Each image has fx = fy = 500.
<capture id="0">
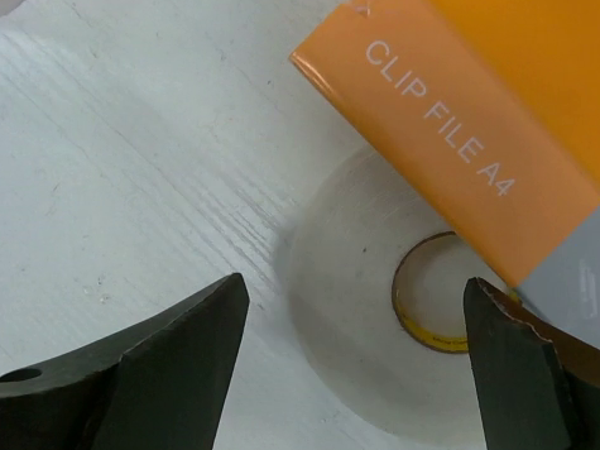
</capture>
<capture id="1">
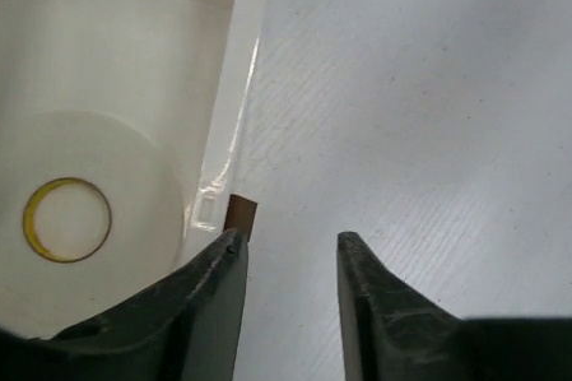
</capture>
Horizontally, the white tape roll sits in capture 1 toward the left.
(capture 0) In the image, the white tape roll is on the right.
